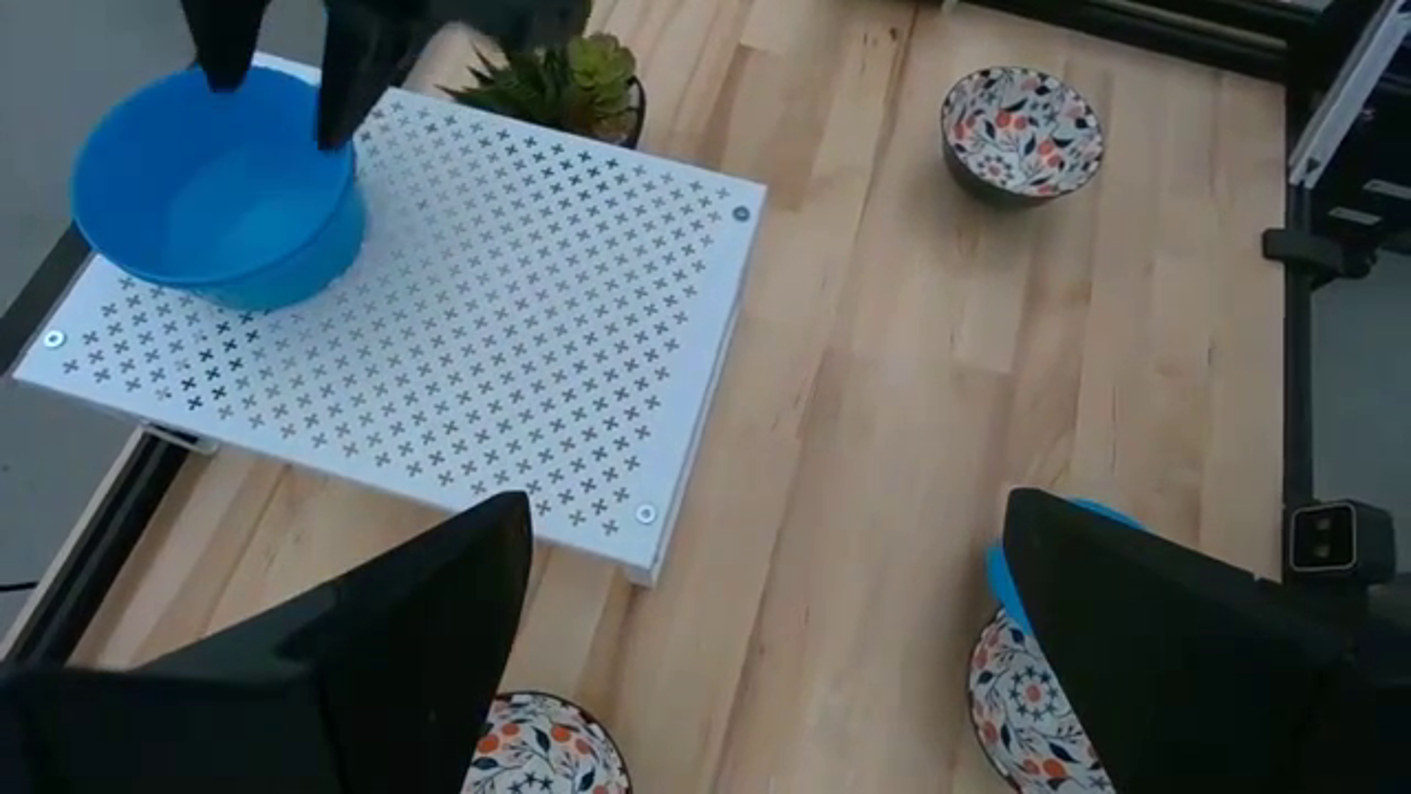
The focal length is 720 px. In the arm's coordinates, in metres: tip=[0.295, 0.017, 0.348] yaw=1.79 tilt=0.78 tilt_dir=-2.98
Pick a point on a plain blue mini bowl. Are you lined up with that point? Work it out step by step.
Plain blue mini bowl: at (217, 208)
Where the gripper would land if it went straight down: (697, 678)
Error right in the image: about -0.254 m
Error up in the image: about 0.214 m
Image right, in the arm's axes = (cos(yaw), sin(yaw)) = (cos(1.79), sin(1.79)) = (-0.217, 0.976)
Image up, in the arm's axes = (-sin(yaw), cos(yaw)) = (-0.976, -0.217)
Move = error right * image right + error up * image up = -0.254 * (-0.217, 0.976) + 0.214 * (-0.976, -0.217) = (-0.154, -0.294) m
Target = tip + move = (0.295, 0.017) + (-0.154, -0.294) = (0.141, -0.277) m
Length of the move = sqrt((-0.154)^2 + (-0.294)^2) = 0.332 m
Lined up (within 0.02 m)? 0.332 >= 0.02, so no
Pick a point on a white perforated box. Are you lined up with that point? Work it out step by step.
White perforated box: at (497, 365)
Where the gripper would land if it went straight down: (697, 678)
Error right in the image: about -0.106 m
Error up in the image: about 0.137 m
Image right, in the arm's axes = (cos(yaw), sin(yaw)) = (cos(1.79), sin(1.79)) = (-0.217, 0.976)
Image up, in the arm's axes = (-sin(yaw), cos(yaw)) = (-0.976, -0.217)
Move = error right * image right + error up * image up = -0.106 * (-0.217, 0.976) + 0.137 * (-0.976, -0.217) = (-0.111, -0.133) m
Target = tip + move = (0.295, 0.017) + (-0.111, -0.133) = (0.184, -0.116) m
Length of the move = sqrt((-0.111)^2 + (-0.133)^2) = 0.173 m
Lined up (within 0.02 m)? 0.173 >= 0.02, so no
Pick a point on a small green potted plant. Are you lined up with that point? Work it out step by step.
Small green potted plant: at (565, 87)
Where the gripper would land if it went straight down: (697, 678)
Error right in the image: about -0.093 m
Error up in the image: about 0.355 m
Image right, in the arm's axes = (cos(yaw), sin(yaw)) = (cos(1.79), sin(1.79)) = (-0.217, 0.976)
Image up, in the arm's axes = (-sin(yaw), cos(yaw)) = (-0.976, -0.217)
Move = error right * image right + error up * image up = -0.093 * (-0.217, 0.976) + 0.355 * (-0.976, -0.217) = (-0.326, -0.168) m
Target = tip + move = (0.295, 0.017) + (-0.326, -0.168) = (-0.031, -0.151) m
Length of the move = sqrt((-0.326)^2 + (-0.168)^2) = 0.367 m
Lined up (within 0.02 m)? 0.367 >= 0.02, so no
